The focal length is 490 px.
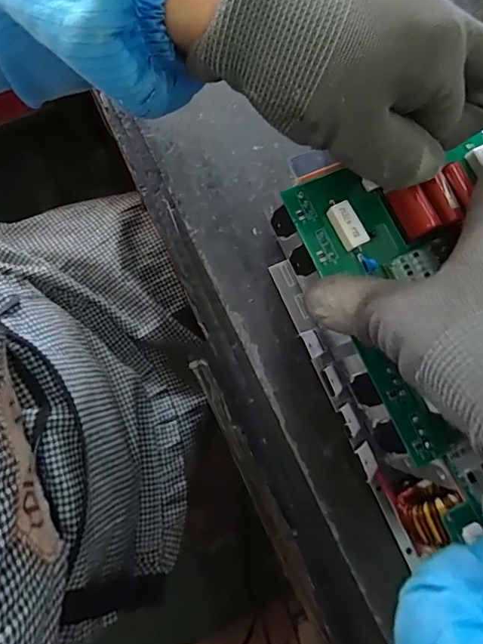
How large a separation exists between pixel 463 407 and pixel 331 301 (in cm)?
7.4

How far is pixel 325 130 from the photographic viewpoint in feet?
0.590

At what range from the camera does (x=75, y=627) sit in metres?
0.386

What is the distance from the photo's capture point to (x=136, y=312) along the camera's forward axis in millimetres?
481

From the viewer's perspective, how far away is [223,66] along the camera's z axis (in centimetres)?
16.7

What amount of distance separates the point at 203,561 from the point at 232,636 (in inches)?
4.79

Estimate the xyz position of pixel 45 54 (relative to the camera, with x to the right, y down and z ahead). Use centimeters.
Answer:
(-9.1, -12.4, 20.3)

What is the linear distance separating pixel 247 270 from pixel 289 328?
0.046 metres

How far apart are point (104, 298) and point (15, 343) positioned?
0.121m

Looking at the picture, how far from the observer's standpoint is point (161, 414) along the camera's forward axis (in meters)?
0.496

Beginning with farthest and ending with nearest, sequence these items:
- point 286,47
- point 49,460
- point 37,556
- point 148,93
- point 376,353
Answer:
point 49,460 > point 37,556 > point 376,353 > point 148,93 > point 286,47

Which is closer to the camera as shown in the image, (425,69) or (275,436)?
(425,69)

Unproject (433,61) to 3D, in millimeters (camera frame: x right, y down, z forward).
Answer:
(70, -95, 164)

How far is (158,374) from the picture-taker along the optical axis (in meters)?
0.510

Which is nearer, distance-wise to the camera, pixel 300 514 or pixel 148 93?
pixel 148 93

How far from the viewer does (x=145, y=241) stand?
0.489 metres

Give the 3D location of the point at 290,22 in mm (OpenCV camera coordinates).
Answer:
(18, -105, 155)

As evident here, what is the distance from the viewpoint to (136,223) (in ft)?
1.594

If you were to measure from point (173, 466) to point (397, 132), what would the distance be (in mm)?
391

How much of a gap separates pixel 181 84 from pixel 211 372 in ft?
0.623

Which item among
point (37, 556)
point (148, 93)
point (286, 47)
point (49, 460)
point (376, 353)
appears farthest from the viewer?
point (49, 460)

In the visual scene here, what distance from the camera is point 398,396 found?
0.759 feet

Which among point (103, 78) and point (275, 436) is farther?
point (275, 436)
